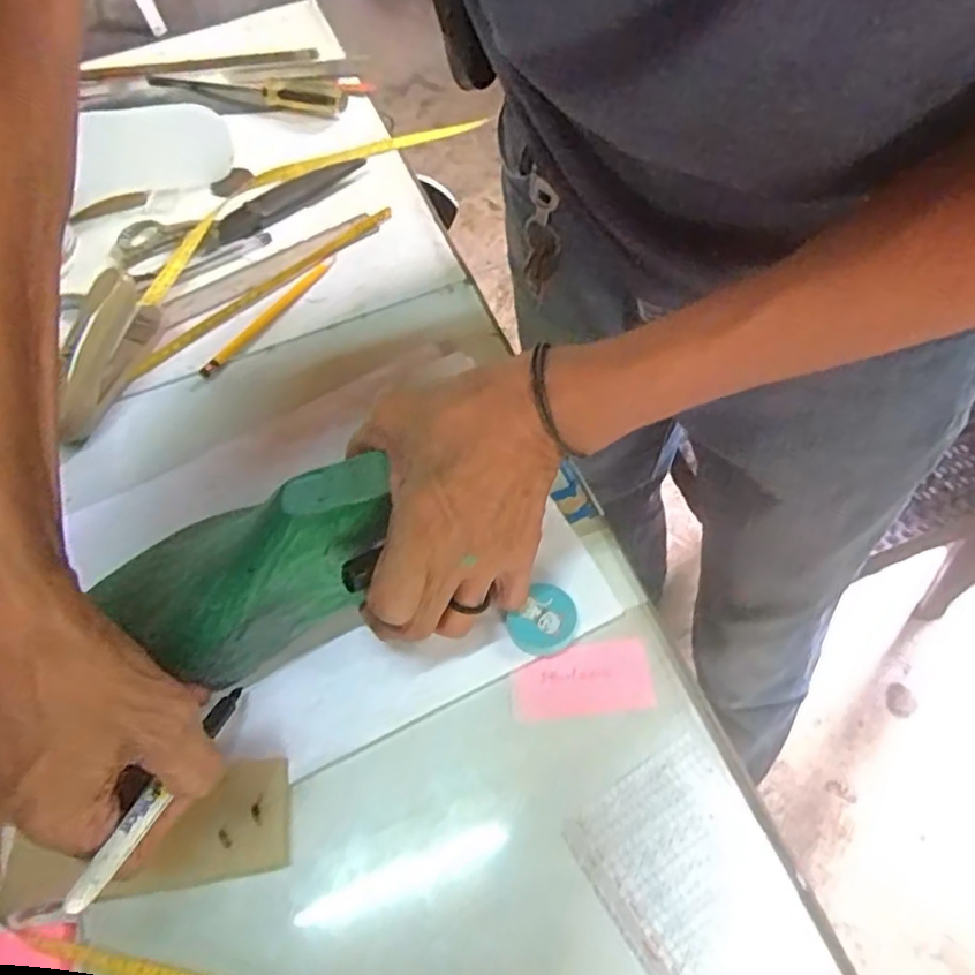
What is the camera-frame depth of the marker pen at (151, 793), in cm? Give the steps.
Edges: (239, 688), (64, 917)
Real span across the line of sight ≈ 13.2 cm
Apparent span = sqrt((239 - 64)^2 + (917 - 688)^2) = 288 px
Focal length ≈ 720 px
Distance from the camera = focal length * real span / apparent span = 720 * 13.2 / 288 = 33.0 cm
